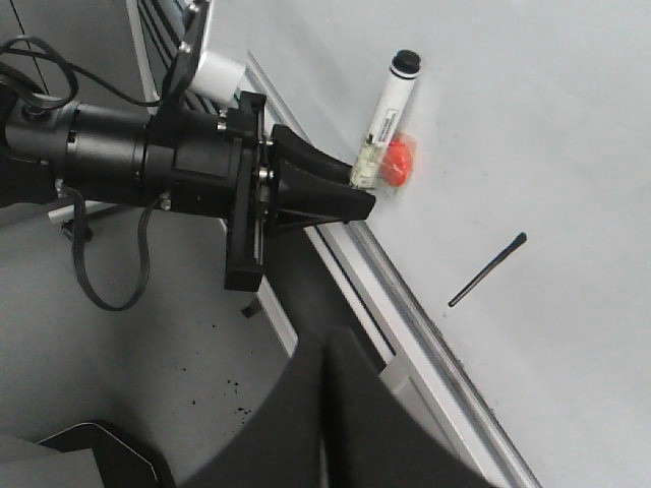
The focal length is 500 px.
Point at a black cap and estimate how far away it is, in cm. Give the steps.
Pixel: (405, 61)
Edge pixels: (392, 62), (420, 62)
Span in pixels = 420 - 392 = 28 px
Real span ~ 1.4 cm
Distance from the camera = focal length * real span / span in pixels = 500 * 1.4 / 28 = 25.0 cm
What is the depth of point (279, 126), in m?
0.31
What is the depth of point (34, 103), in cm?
25.5
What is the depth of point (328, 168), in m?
0.31
